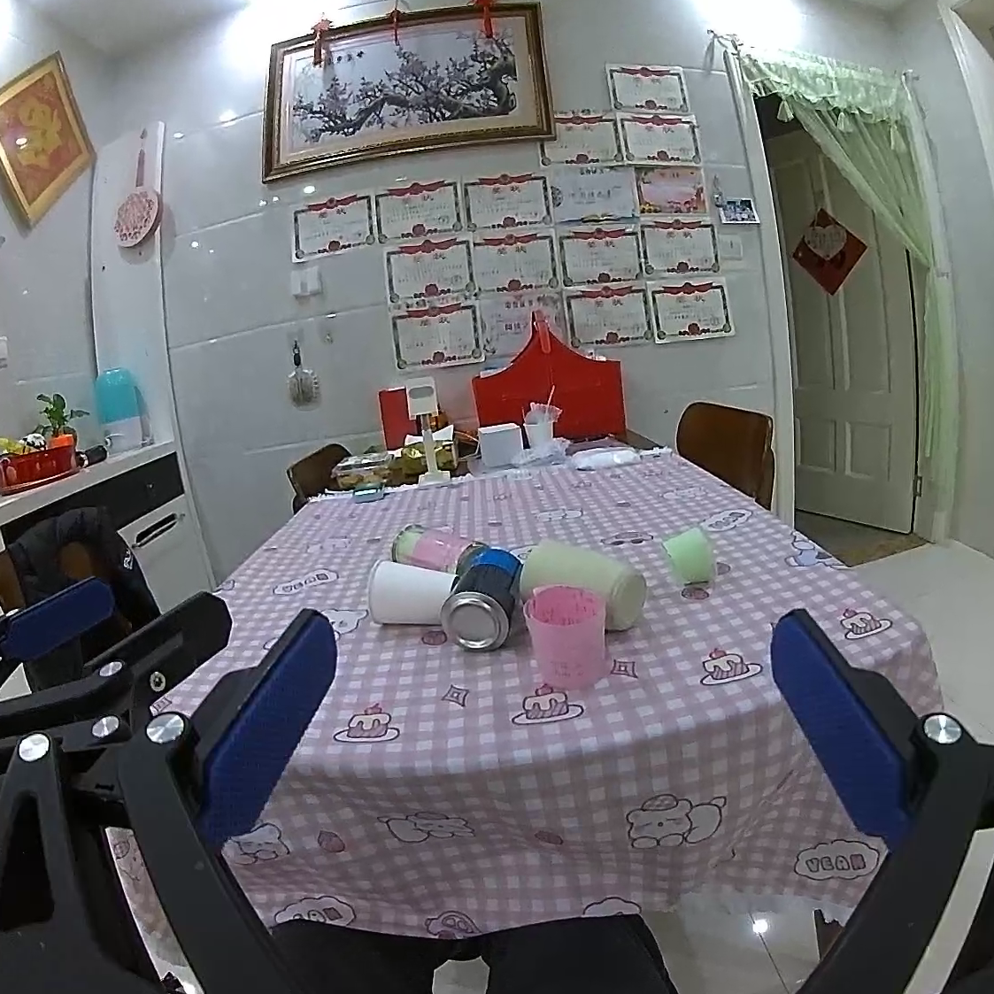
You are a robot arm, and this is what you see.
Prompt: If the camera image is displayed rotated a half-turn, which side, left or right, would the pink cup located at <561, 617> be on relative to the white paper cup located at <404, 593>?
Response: Left.

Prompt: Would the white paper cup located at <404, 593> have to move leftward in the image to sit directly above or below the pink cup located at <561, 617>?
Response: No.

